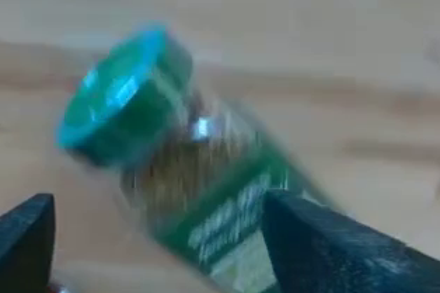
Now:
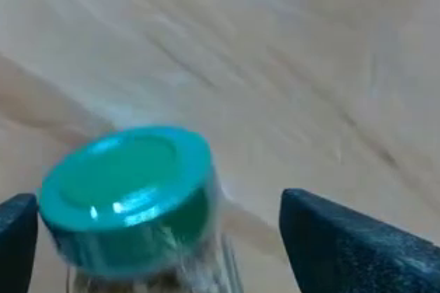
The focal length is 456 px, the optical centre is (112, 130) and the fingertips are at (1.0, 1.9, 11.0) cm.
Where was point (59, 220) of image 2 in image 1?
[73, 139]
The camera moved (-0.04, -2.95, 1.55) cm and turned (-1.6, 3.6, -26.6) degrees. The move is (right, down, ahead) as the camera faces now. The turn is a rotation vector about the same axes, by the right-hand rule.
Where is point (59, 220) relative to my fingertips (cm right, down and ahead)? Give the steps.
In image 1: (73, 139)
Lens distortion: small
With the camera's turn undone = (73, 139) rotated by (1.6, -3.6, 26.6) degrees = (48, 102)
Shift in y = 102 − 220 = -118 px
Pixels from centre = 102 − 130 = -28 px
Depth = (focal length × move down − pixels from centre × move ahead) ÷ shift = (456 × (-2.95) − (-28) × 1.55) ÷ (-118) = (-1345.2 − (-43.4)) ÷ (-118) = -1301.8 ÷ (-118) = 11.0 cm
Right of the camera = (x − centre x) × depth ÷ focal length = (59 − 112) × 11.0 ÷ 456 = -1.3 cm
Down from the camera = (y − centre y) × depth ÷ focal length = (220 − 130) × 11.0 ÷ 456 = 2.2 cm
From the fingertips = (right, down, depth) − fingertips = (-1.3, 2.2, 11.0) − (1.0, 1.9, 11.0) = (-2.3, 0.3, 0.0) cm
Between the fingers? maybe
